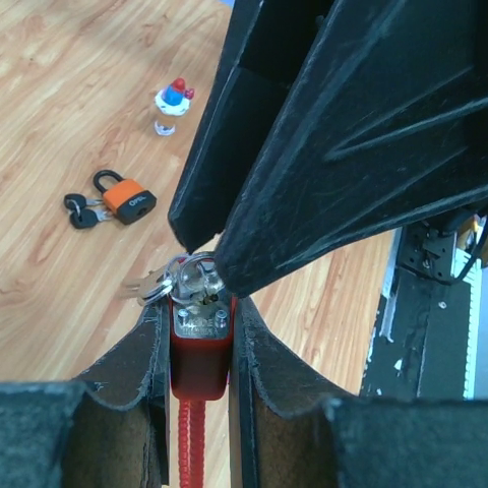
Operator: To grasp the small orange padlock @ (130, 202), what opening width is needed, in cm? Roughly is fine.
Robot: Somewhere near 4 centimeters.
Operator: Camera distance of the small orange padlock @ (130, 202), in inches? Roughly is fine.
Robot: Its depth is about 19 inches.
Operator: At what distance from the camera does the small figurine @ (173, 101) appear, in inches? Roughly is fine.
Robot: 20 inches.
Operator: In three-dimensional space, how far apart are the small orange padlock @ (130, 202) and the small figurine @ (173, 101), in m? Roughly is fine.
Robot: Roughly 0.14 meters in a straight line.
